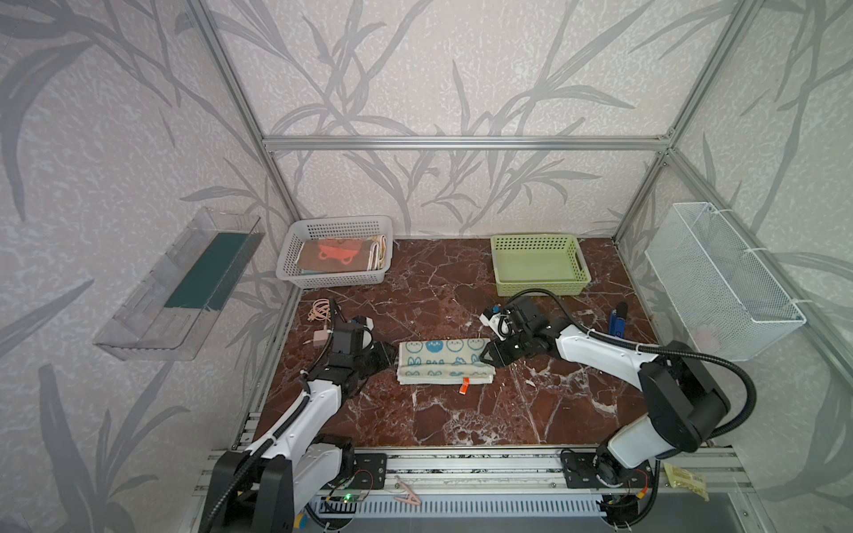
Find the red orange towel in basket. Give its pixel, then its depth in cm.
(328, 255), 110.8 cm
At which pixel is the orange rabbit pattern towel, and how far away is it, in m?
(378, 256), 1.103 m
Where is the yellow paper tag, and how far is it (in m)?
(675, 477), 0.741 m
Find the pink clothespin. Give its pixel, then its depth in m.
(412, 499), 0.715 m
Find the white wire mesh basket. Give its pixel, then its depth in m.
(743, 316), 0.617 m
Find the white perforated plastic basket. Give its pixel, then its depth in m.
(299, 229), 1.162 m
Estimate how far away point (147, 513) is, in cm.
62.7
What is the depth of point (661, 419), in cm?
47.3
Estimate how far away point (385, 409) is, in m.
0.852
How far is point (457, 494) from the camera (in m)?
0.733
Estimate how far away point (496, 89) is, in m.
0.880
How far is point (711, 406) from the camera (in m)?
0.463
